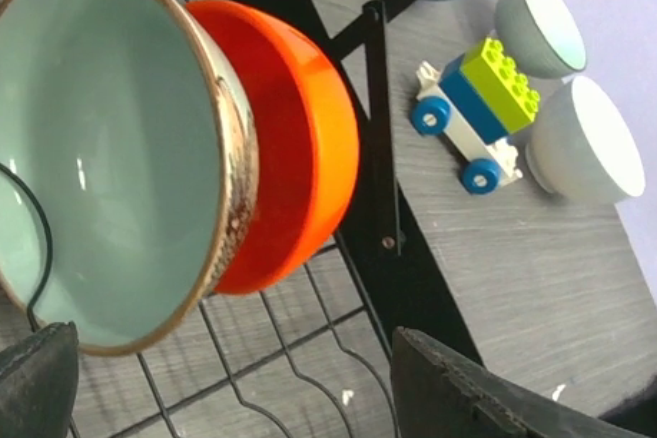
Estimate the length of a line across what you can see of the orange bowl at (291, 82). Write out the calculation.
Actual size ≈ 8.8 cm
Edge pixels: (267, 14), (292, 270)
Size in pixels = sqrt((292 - 267)^2 + (270 - 14)^2) = 257 px
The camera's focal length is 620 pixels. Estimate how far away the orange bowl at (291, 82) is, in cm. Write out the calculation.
Depth = focal length * actual size / size in pixels = 620 * 8.8 / 257 = 21.2 cm
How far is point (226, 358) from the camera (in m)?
0.288
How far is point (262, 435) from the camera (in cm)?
28.5
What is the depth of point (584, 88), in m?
0.553
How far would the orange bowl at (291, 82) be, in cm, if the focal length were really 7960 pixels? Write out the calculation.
Depth = focal length * actual size / size in pixels = 7960 * 8.8 / 257 = 272.6 cm
